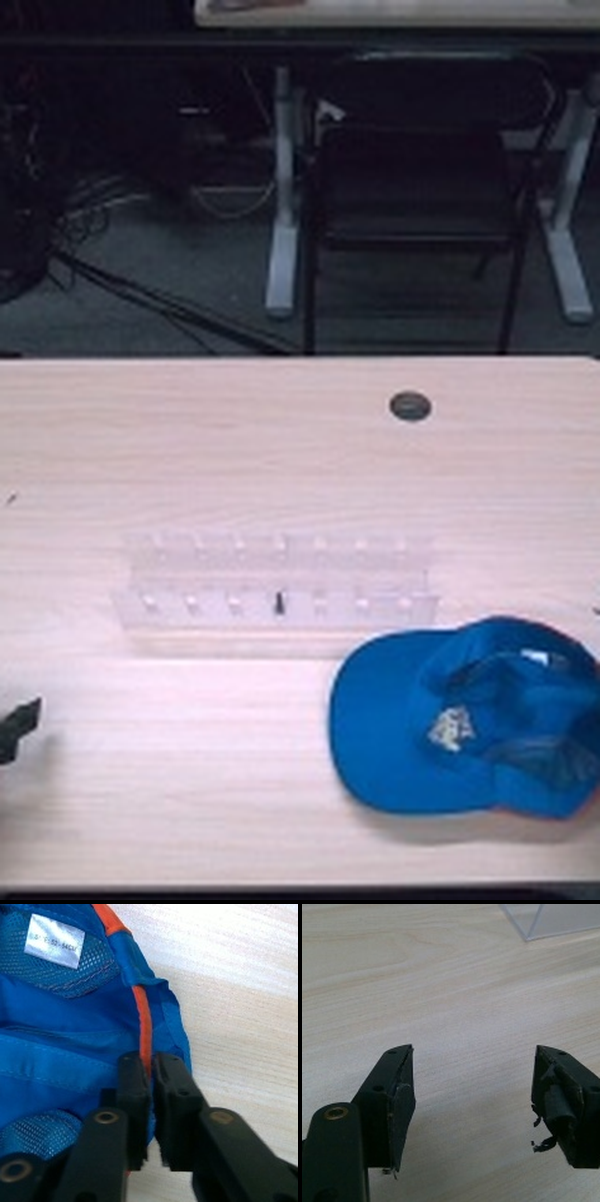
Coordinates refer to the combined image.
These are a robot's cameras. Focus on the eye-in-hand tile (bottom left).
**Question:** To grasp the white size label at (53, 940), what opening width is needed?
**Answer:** 0.9 in.

